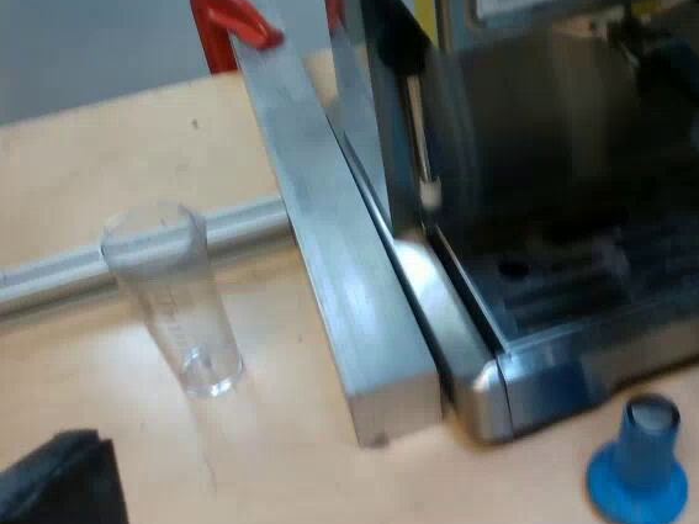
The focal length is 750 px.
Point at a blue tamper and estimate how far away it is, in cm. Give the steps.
Location: (636, 482)
Edges: (589, 463), (677, 463)
Size in the image = 677 − 589 = 88 px
Physical size ≈ 4.5 cm
Distance from the camera = focal length × physical size ÷ size in the image = 750 × 4.5 ÷ 88 = 38.4 cm
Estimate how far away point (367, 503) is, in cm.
41.2
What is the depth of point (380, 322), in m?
0.432
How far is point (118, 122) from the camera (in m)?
0.719
